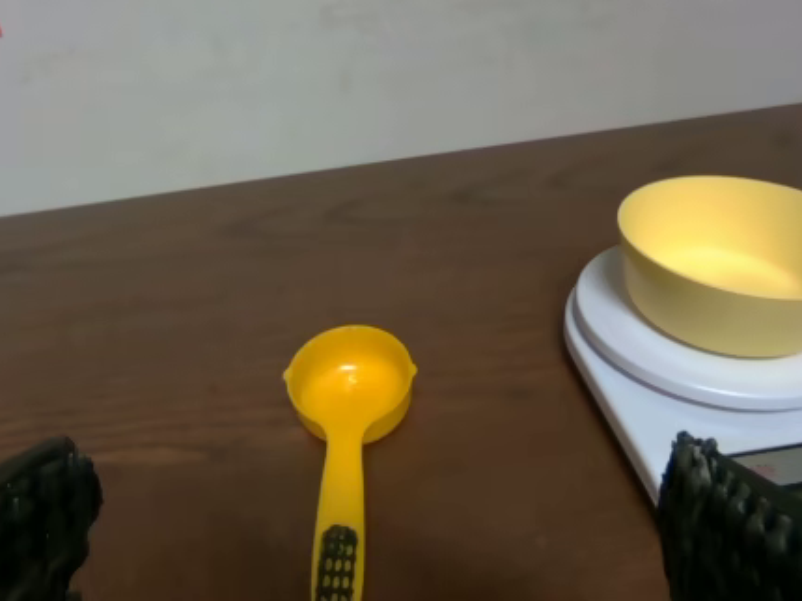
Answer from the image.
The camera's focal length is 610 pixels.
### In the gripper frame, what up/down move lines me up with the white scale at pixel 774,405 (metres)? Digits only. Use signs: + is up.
-0.105

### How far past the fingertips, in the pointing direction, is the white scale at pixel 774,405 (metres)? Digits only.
0.147

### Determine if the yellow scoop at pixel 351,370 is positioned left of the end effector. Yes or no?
Yes.

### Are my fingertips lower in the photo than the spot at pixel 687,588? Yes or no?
No.

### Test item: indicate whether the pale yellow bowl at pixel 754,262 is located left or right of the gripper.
right

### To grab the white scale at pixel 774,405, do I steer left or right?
right

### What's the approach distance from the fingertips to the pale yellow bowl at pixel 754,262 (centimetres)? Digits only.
23.3

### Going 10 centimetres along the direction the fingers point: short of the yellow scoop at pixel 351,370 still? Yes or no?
Yes.

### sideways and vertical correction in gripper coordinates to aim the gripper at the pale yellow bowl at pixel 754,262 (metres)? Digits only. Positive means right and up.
0.207, -0.074

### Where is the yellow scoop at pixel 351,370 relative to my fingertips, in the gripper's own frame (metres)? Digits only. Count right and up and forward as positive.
-0.018, -0.126, 0.203

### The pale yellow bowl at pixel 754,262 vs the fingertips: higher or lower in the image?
Higher.

